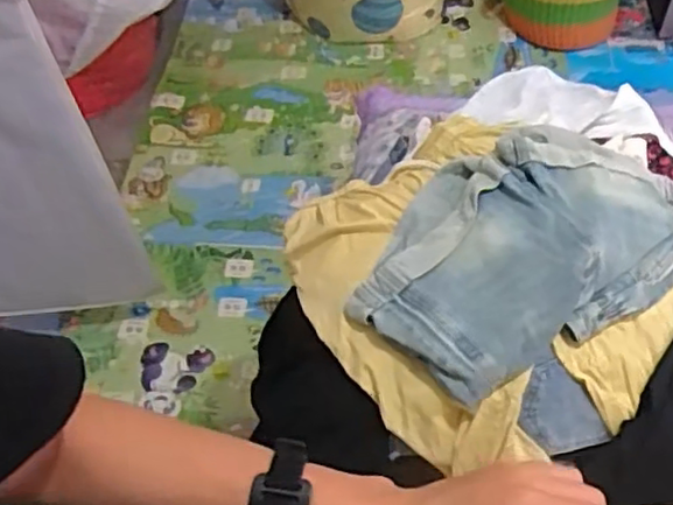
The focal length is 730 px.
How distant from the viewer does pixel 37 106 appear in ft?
3.859

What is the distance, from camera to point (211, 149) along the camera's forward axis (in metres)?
1.964

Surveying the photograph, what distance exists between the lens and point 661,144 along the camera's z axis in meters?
0.974

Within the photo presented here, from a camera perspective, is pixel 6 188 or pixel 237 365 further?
pixel 237 365

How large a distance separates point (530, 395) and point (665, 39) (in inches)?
59.13

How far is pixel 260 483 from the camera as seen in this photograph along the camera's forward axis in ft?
1.468

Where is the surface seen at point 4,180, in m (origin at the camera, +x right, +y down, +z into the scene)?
(-0.562, -0.123, 1.279)

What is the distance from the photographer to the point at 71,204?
1.323 metres

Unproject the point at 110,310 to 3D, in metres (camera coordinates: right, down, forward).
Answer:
(-0.513, 0.132, 1.708)

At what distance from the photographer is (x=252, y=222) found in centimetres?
183.2

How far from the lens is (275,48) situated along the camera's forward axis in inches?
83.55

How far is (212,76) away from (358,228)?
4.226 feet

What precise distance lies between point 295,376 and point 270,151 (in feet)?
3.654

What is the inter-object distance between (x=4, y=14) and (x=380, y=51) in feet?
3.881

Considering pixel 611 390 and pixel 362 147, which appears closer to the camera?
pixel 611 390

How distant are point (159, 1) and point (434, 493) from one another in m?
1.726

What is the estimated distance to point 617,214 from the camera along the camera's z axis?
83.3 centimetres

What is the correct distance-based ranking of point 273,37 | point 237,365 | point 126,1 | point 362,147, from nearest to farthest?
1. point 362,147
2. point 237,365
3. point 126,1
4. point 273,37

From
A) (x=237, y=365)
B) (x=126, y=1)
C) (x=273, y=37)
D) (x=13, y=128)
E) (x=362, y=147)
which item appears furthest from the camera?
(x=273, y=37)

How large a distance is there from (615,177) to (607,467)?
1.120ft

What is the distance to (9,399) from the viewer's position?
373 mm

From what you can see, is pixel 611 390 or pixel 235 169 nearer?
pixel 611 390

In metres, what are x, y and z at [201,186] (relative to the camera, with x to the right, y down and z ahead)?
(-0.345, -0.171, 1.905)
